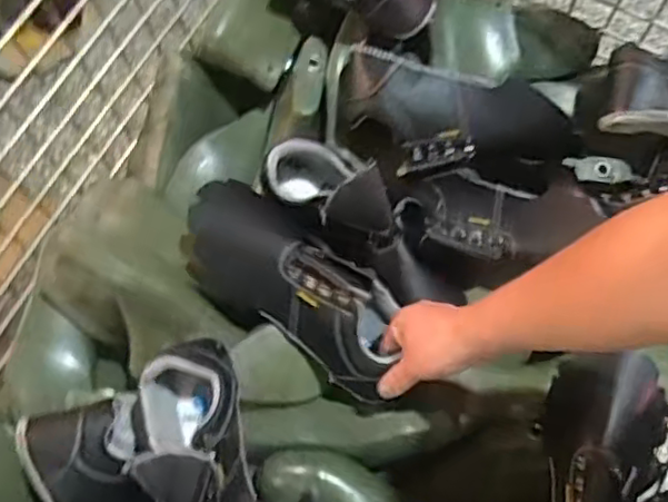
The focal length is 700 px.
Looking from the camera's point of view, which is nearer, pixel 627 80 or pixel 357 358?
pixel 357 358

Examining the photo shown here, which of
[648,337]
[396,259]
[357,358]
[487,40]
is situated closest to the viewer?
[648,337]

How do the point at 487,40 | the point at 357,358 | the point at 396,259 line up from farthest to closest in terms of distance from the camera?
the point at 487,40
the point at 396,259
the point at 357,358

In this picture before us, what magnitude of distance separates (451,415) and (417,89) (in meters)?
0.377

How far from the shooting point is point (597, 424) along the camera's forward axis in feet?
2.558

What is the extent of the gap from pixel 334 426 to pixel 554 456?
25.3 cm

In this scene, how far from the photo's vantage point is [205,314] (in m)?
0.771

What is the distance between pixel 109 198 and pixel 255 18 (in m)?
0.293

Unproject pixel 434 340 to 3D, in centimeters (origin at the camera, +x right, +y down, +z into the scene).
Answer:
(9.0, 8.0, 62.4)

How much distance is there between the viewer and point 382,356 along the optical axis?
69.5 cm

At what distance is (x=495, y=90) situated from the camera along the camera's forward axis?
2.545 feet

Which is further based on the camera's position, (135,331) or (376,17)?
(376,17)

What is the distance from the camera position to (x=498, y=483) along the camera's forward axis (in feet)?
2.571

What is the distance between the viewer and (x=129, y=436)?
2.535 feet

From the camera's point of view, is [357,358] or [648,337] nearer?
[648,337]

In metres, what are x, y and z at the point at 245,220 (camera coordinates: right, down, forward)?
(-0.094, -0.032, 0.752)

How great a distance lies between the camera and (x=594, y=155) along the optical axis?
853 mm

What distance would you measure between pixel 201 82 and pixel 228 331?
0.341 meters

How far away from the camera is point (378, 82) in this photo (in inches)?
30.99

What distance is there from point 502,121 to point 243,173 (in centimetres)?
35.5

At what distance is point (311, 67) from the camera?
2.859ft

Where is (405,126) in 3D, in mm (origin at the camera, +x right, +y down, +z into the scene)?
(81, -141, 794)

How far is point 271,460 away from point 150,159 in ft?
1.318
